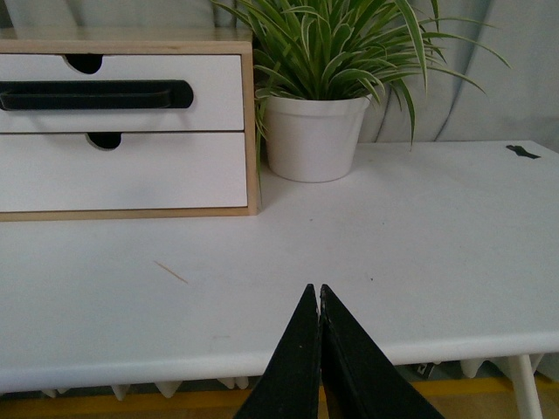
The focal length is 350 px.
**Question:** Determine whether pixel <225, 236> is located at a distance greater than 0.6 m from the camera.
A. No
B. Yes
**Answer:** A. No

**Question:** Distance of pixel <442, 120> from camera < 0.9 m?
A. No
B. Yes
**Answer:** B. Yes

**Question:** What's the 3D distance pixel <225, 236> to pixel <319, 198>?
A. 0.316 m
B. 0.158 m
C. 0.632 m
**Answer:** B. 0.158 m

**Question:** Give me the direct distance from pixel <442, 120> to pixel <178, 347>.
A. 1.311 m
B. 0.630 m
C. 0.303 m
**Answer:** B. 0.630 m

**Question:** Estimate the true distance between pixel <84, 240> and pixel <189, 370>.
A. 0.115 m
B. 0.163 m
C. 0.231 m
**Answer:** C. 0.231 m

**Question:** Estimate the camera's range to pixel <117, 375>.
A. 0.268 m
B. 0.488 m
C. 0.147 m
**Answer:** A. 0.268 m

